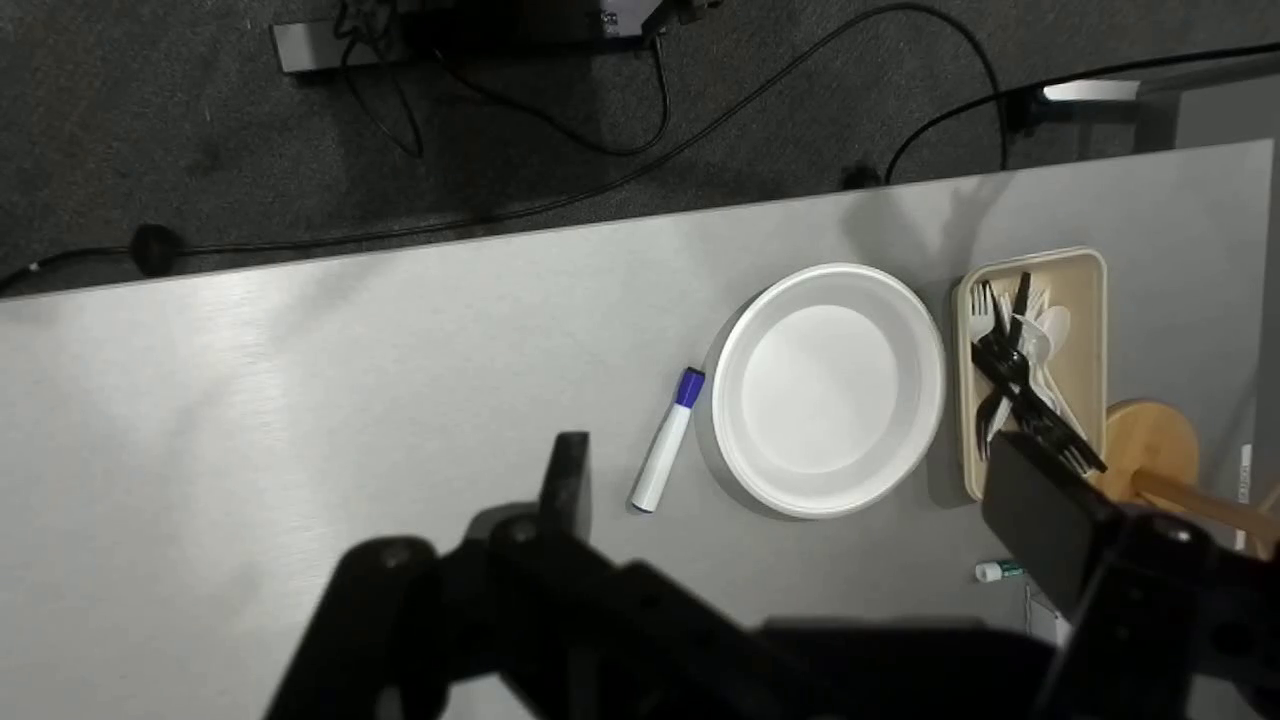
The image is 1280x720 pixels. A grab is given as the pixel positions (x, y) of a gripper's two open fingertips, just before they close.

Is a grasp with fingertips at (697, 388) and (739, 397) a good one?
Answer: Yes

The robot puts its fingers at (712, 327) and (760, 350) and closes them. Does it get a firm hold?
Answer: Yes

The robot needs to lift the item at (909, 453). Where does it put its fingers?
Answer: [[835, 460], [849, 518]]

